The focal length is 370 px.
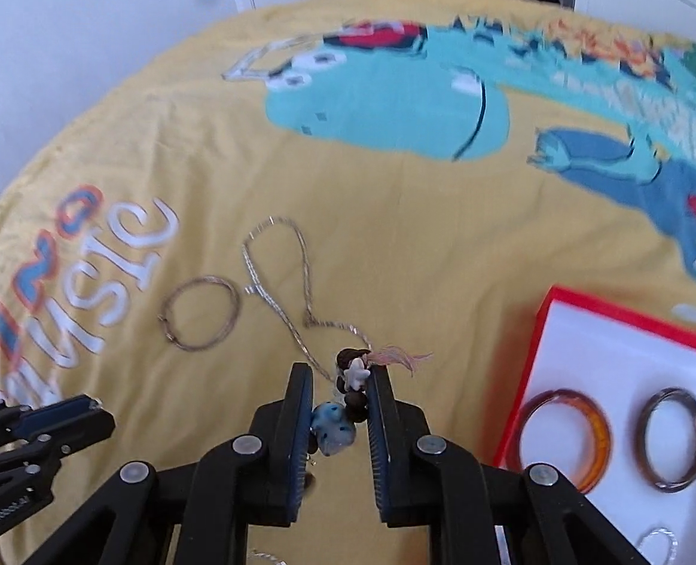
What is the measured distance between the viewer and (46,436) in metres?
0.126

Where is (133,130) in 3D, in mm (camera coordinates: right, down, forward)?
(-332, -238, 468)

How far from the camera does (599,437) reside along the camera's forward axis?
0.593 feet

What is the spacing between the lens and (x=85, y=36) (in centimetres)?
100.4

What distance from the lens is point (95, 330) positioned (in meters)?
0.267

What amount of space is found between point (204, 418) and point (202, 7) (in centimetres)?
223.2

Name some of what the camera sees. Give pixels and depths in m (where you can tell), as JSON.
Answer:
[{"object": "box", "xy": [556, 315], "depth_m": 0.227}, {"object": "dark bangle", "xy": [672, 440]}, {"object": "amber bangle", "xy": [566, 437]}, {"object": "silver hoop", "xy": [659, 547]}, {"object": "bracelet", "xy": [338, 411]}]

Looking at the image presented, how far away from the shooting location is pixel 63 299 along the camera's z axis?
11.28 inches

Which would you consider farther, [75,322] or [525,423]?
[75,322]

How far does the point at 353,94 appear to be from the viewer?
43.4 cm

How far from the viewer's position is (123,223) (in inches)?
13.34

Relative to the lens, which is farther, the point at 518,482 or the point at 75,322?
the point at 75,322

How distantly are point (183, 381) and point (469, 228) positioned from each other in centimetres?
25.0

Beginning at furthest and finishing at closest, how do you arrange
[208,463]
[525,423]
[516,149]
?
1. [516,149]
2. [525,423]
3. [208,463]

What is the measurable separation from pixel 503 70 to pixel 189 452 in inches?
23.56

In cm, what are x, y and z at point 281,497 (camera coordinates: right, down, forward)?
(-1.4, 4.5, 6.7)

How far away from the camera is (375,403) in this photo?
0.097 m

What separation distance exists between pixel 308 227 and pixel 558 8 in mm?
1055
